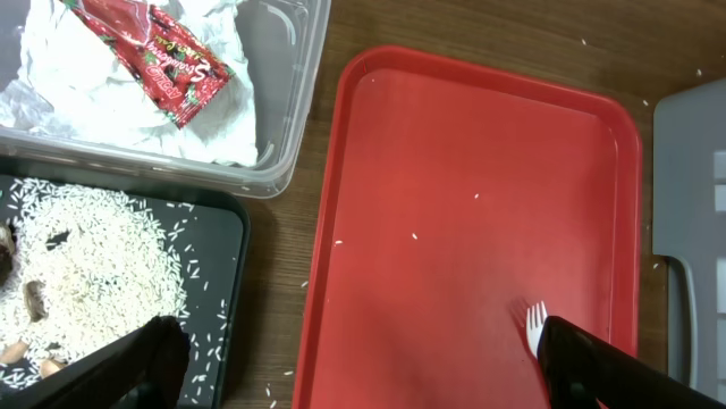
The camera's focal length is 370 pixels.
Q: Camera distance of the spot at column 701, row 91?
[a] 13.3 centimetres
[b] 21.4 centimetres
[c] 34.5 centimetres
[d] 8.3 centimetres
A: c
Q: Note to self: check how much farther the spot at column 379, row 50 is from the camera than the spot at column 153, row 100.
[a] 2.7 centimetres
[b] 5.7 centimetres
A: b
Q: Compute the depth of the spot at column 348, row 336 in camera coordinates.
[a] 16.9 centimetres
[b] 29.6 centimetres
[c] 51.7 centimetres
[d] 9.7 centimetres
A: b
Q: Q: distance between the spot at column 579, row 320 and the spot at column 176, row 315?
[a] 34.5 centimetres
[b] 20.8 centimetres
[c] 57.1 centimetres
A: a
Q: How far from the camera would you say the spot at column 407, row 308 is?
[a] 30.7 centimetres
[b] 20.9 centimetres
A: a
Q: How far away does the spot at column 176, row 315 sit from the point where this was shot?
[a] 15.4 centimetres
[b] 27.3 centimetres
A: b
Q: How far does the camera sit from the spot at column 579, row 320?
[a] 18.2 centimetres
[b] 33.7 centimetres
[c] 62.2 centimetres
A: b
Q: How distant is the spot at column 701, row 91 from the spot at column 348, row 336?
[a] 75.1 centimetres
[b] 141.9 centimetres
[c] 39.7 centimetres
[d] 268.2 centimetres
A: c
